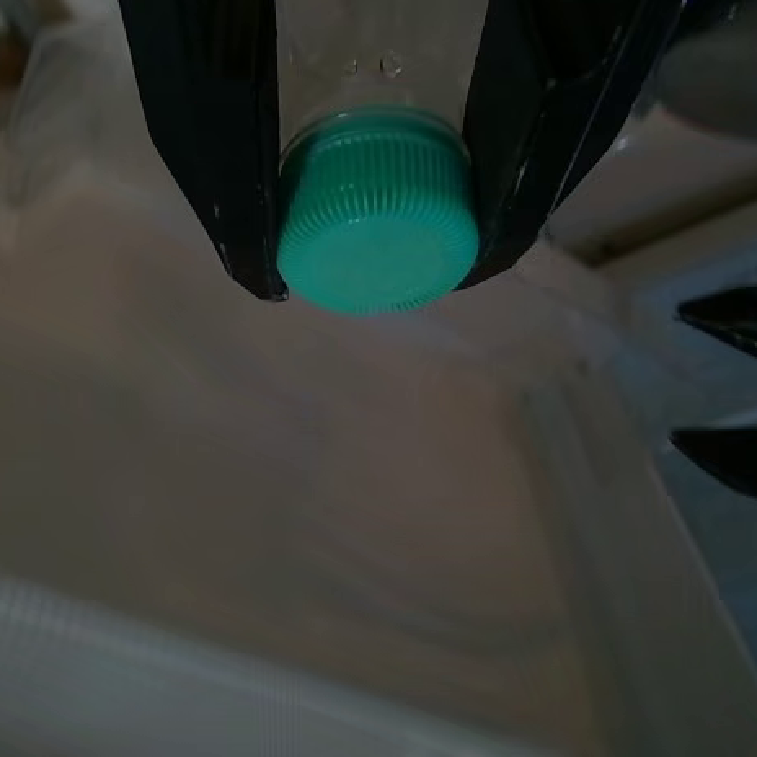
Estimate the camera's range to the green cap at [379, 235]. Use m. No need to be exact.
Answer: About 0.08 meters from the camera.
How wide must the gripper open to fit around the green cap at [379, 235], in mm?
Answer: Probably around 24 millimeters.
